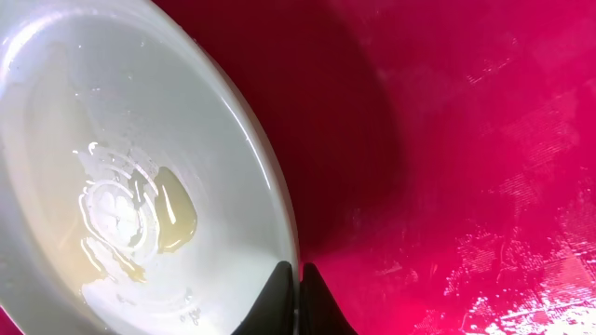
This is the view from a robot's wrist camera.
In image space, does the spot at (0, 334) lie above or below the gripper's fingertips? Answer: below
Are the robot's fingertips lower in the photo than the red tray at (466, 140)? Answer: yes
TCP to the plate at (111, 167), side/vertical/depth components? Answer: 8.1 centimetres to the left; 1.6 centimetres up; 4.7 centimetres forward
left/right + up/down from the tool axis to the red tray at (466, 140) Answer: 4.5 centimetres to the right; 4.5 centimetres up
